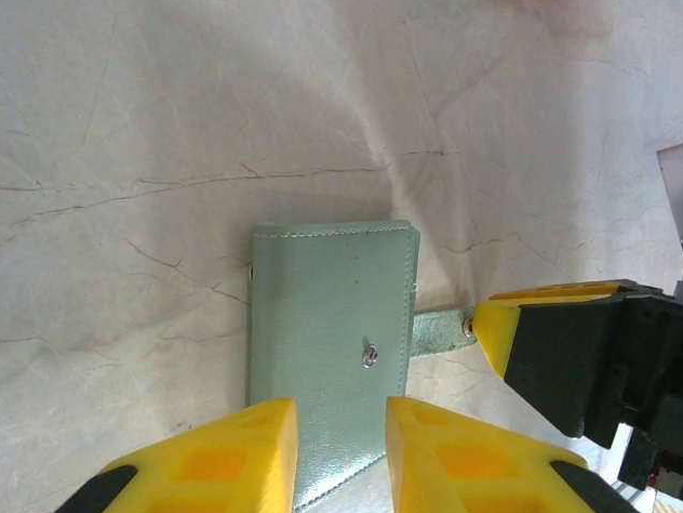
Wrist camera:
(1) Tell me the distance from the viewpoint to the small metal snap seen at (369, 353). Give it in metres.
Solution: 0.161
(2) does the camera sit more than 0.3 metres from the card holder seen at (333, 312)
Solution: no
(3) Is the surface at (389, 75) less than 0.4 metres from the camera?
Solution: yes
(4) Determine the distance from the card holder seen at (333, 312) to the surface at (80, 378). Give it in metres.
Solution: 0.078
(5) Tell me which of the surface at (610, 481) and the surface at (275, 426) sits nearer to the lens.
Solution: surface at (275, 426)
